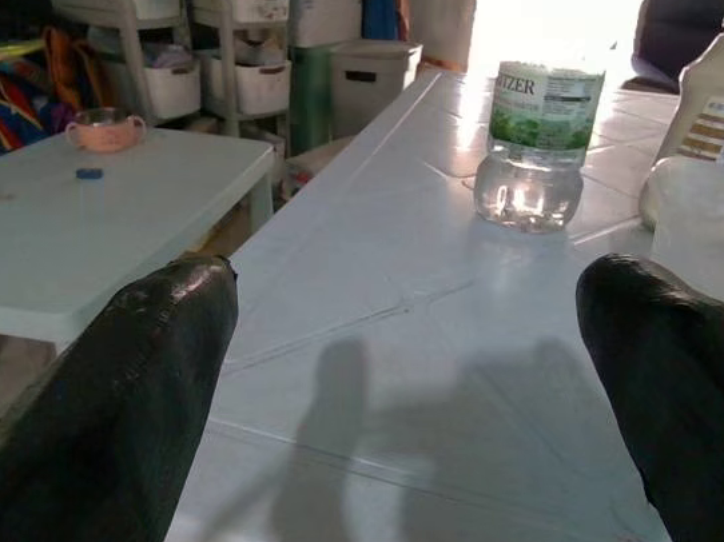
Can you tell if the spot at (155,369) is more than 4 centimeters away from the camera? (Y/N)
Y
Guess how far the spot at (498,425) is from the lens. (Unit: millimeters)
about 196 millimeters
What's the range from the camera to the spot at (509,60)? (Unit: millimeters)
about 295 millimeters
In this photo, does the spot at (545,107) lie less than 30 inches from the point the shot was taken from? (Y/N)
Y
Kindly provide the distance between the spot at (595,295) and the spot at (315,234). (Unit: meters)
about 0.229 meters
